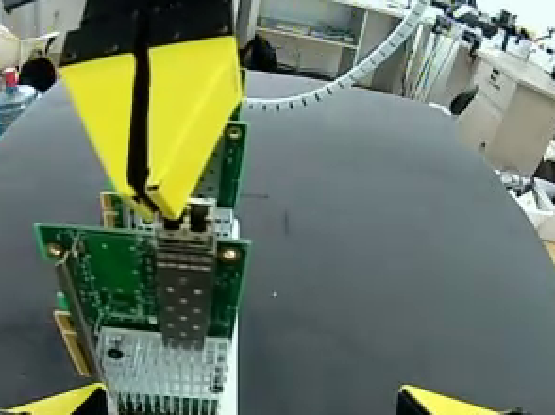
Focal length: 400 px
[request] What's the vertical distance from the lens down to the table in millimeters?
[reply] About 226 mm.
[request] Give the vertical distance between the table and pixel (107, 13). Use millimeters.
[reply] About 202 mm.
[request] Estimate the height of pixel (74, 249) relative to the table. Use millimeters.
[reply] About 142 mm.
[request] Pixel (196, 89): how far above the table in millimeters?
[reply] About 190 mm.
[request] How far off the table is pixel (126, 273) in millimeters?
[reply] About 133 mm.
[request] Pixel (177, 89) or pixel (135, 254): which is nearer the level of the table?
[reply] Pixel (135, 254).
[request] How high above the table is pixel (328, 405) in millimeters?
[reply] About 0 mm.
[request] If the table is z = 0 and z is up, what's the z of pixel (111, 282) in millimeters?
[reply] About 128 mm.
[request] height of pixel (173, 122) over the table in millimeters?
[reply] About 183 mm.
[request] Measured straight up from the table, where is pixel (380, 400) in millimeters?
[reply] About 0 mm.
